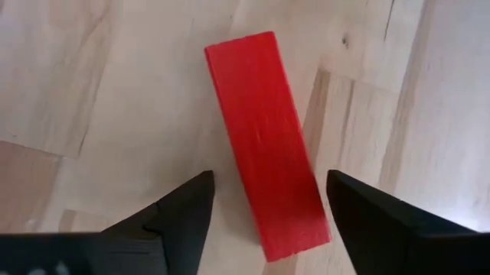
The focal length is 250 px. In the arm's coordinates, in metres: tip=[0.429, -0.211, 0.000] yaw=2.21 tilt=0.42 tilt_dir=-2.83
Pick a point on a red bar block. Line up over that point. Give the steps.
Red bar block: at (256, 107)
Spot straight below the gripper: (273, 180)
Error right in the image ≈ -0.009 m
Error up in the image ≈ 0.030 m
Image right, in the arm's axes = (cos(yaw), sin(yaw)) = (cos(2.21), sin(2.21)) = (-0.597, 0.803)
Image up, in the arm's axes = (-sin(yaw), cos(yaw)) = (-0.803, -0.597)
Move = error right × image right + error up × image up = -0.009 × (-0.597, 0.803) + 0.030 × (-0.803, -0.597) = (-0.019, -0.025) m
Target = tip + move = (0.429, -0.211) + (-0.019, -0.025) = (0.410, -0.236) m
Length of the move = √((-0.019)² + (-0.025)²) = 0.031 m
Lined up to begin with (within 0.02 m)? 0.031 ≥ 0.02, so no
